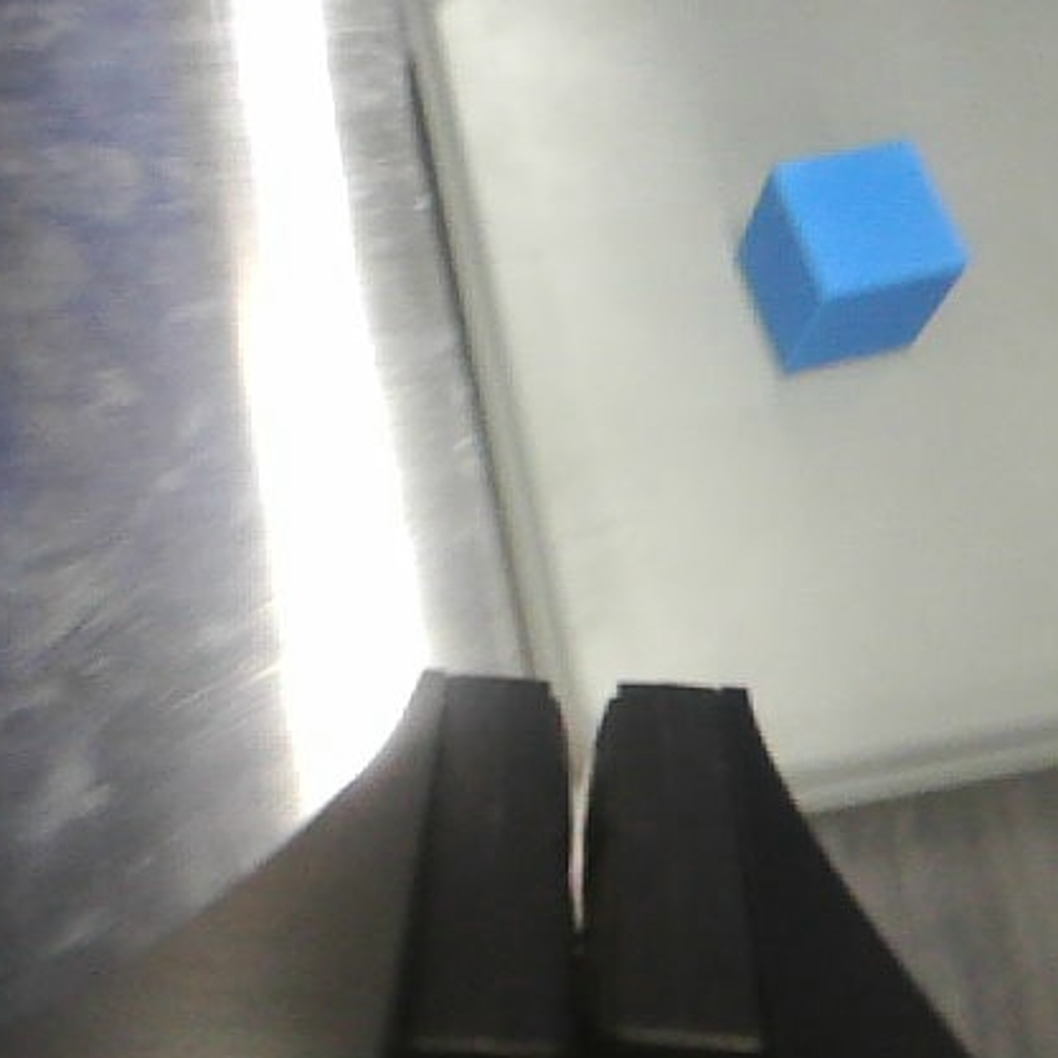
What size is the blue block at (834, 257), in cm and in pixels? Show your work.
True size ≈ 4.8 cm
Edges: (749, 286), (951, 219)
Size in pixels = √((951 − 749)² + (286 − 219)²) = 213 px
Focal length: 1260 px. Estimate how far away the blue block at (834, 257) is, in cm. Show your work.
Distance = focal length × true size ÷ size in pixels = 1260 × 4.8 ÷ 213 = 28.4 cm
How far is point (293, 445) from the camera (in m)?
0.28
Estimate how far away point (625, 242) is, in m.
0.31
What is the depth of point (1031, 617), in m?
0.28
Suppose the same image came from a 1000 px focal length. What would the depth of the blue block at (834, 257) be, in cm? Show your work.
Distance = focal length × true size ÷ size in pixels = 1000 × 4.8 ÷ 213 = 22.5 cm
